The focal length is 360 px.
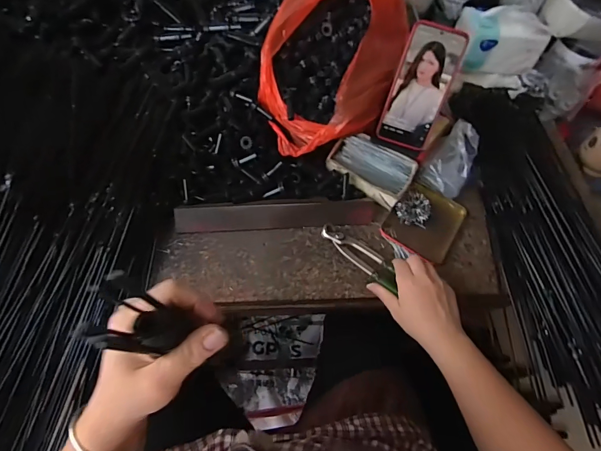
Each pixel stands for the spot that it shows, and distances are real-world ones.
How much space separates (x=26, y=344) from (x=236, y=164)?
1.127ft

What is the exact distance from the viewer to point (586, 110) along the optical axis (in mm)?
808

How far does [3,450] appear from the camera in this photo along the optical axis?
0.384 meters

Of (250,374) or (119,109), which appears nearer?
(119,109)

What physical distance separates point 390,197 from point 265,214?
0.194m

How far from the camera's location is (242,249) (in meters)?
0.518

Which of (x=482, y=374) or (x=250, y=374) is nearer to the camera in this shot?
(x=482, y=374)

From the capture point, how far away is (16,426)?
39.4cm

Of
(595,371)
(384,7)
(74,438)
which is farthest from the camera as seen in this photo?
(384,7)

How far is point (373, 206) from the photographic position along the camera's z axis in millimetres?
561

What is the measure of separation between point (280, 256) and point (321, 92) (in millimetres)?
260

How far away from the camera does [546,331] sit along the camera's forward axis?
19.22 inches

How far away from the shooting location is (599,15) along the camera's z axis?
659mm

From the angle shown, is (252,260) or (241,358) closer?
(252,260)

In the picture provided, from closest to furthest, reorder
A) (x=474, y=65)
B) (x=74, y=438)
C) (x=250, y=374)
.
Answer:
(x=74, y=438) < (x=474, y=65) < (x=250, y=374)

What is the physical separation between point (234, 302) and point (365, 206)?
0.241m

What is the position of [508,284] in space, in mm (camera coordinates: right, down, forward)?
(299, 85, 521)

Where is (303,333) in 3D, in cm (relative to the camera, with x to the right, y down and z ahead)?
(1.1, 37.2, 125.4)

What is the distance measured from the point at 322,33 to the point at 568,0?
472mm

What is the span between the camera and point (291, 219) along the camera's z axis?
0.539 m

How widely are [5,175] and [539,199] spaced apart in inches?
29.01

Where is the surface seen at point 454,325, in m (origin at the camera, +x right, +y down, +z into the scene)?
(0.182, 0.118, 0.430)

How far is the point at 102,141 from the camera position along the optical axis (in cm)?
51.2
